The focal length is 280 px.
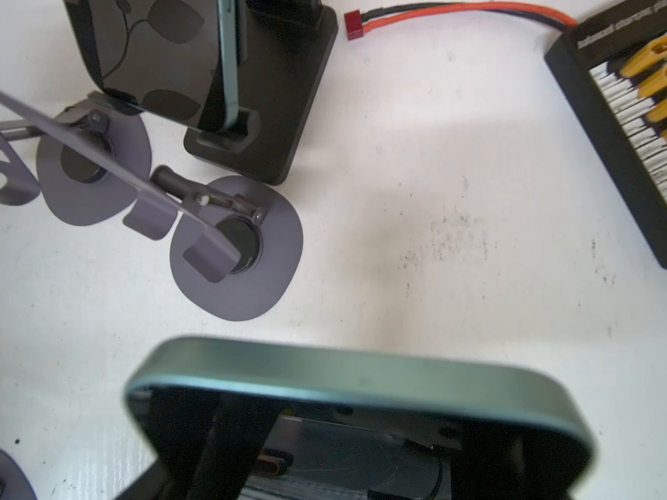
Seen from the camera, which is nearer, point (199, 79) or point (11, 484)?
point (199, 79)

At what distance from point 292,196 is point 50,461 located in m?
0.22

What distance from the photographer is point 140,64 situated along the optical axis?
11.2 cm

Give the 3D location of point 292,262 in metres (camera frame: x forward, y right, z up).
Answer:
(0.180, -0.025, -0.007)

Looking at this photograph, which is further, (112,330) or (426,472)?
(112,330)

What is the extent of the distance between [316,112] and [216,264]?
0.12 m

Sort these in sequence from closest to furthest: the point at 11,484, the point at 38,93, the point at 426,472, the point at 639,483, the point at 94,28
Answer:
the point at 426,472
the point at 94,28
the point at 639,483
the point at 11,484
the point at 38,93

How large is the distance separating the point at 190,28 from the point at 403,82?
0.430 feet

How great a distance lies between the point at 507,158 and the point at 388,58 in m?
0.10

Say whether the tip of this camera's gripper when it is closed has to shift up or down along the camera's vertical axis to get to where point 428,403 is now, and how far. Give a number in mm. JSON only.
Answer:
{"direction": "up", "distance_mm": 27}

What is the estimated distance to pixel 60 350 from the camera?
7.56 inches

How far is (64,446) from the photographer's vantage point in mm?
186

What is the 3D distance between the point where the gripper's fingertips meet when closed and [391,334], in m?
0.08

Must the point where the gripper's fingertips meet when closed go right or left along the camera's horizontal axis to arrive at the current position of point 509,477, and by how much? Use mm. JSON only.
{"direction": "right", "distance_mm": 30}

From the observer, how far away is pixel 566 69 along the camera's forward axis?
0.528 ft

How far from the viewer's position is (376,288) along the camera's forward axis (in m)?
0.17

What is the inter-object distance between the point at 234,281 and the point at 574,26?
9.92 inches

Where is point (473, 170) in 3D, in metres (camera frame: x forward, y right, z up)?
(0.173, 0.088, 0.047)

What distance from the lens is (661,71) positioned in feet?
0.46

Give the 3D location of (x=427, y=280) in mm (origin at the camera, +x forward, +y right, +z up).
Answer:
(170, 58, -17)

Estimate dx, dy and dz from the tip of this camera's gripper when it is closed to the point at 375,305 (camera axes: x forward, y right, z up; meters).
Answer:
(0.076, 0.023, 0.017)

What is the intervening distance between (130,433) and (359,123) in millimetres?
235

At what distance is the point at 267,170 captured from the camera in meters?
0.18

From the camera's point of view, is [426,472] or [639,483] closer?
[426,472]

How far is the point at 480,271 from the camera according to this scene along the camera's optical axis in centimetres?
16.7

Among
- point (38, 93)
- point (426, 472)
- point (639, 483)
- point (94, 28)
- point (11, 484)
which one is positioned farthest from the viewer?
point (38, 93)

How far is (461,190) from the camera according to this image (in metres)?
0.17
